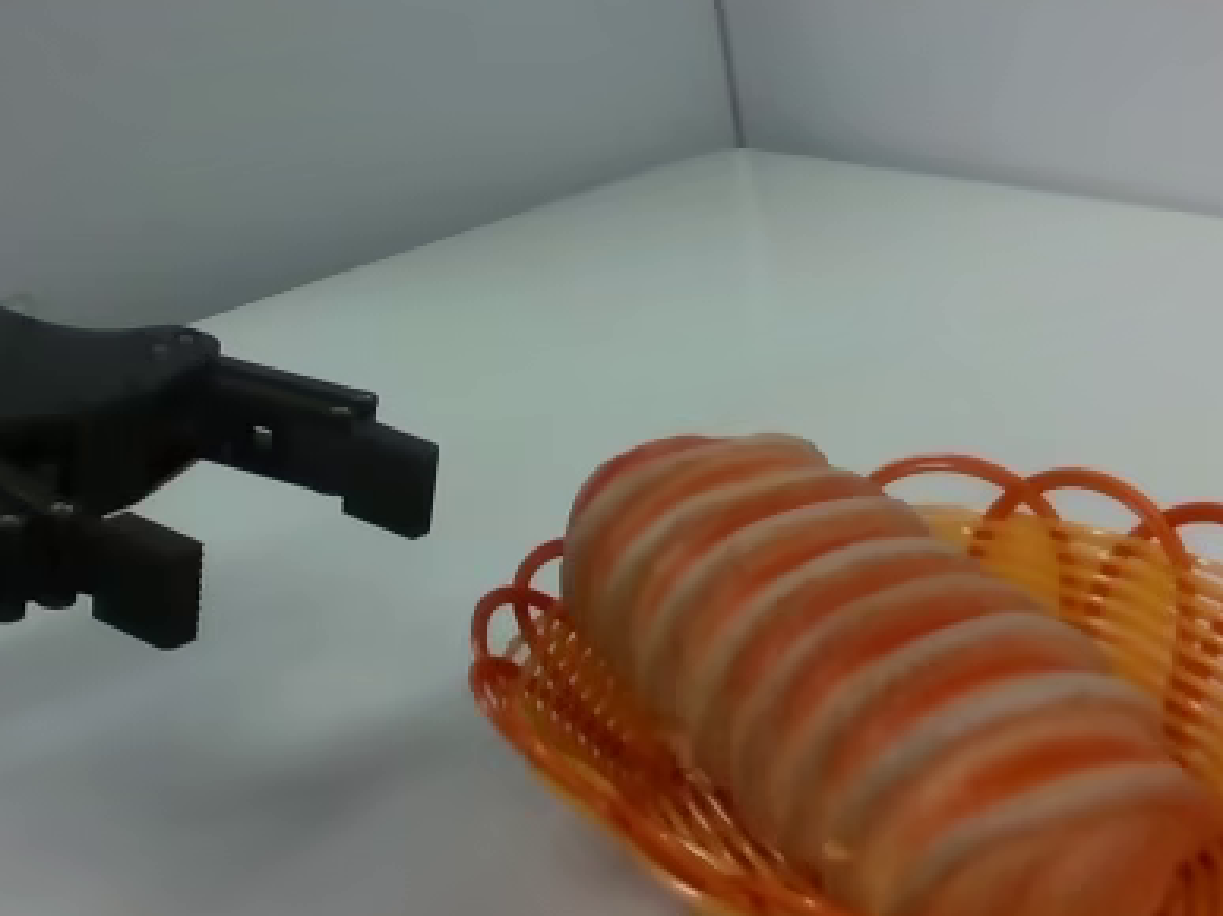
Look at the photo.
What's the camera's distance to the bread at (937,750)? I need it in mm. 321 mm
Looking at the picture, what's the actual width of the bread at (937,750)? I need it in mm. 64 mm
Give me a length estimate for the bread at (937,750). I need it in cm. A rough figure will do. 14 cm
